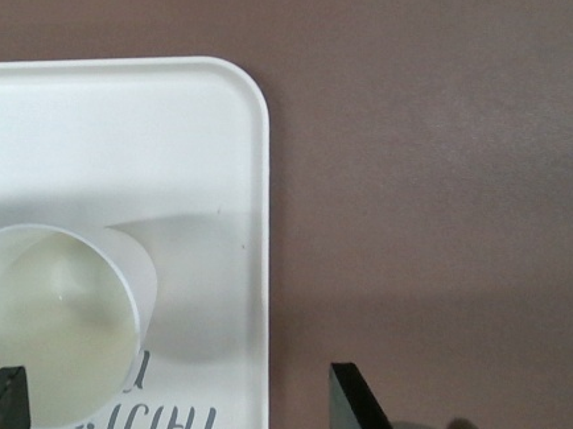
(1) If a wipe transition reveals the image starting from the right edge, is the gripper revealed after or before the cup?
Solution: Before.
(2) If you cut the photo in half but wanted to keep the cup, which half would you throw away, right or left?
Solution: Right.
